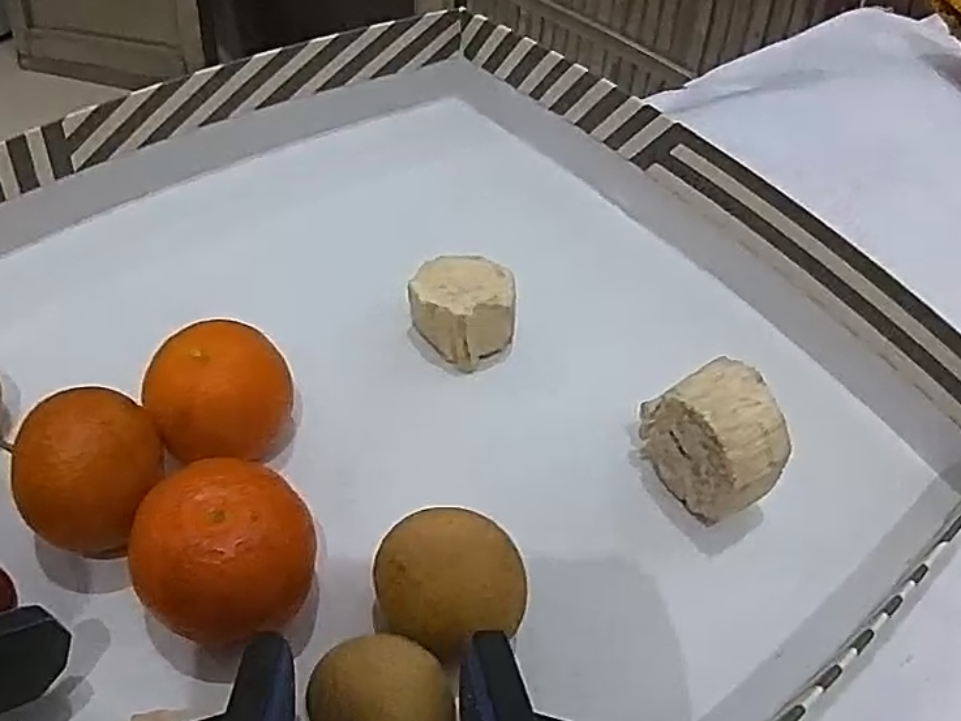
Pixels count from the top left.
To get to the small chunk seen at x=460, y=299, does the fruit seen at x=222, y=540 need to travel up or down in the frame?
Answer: Up
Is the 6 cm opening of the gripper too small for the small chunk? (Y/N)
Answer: N
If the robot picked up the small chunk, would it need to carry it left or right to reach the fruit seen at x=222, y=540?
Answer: Left
